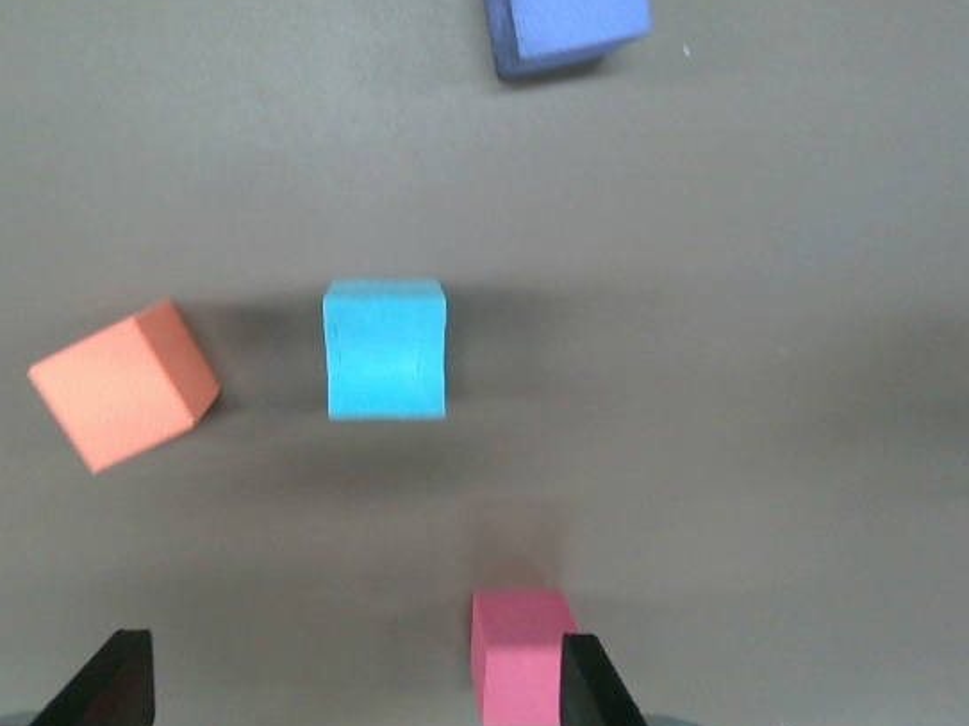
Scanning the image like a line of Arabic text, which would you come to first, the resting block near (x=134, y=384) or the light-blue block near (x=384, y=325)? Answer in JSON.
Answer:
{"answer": "the light-blue block"}
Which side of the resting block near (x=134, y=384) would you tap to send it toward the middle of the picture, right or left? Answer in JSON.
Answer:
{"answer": "left"}
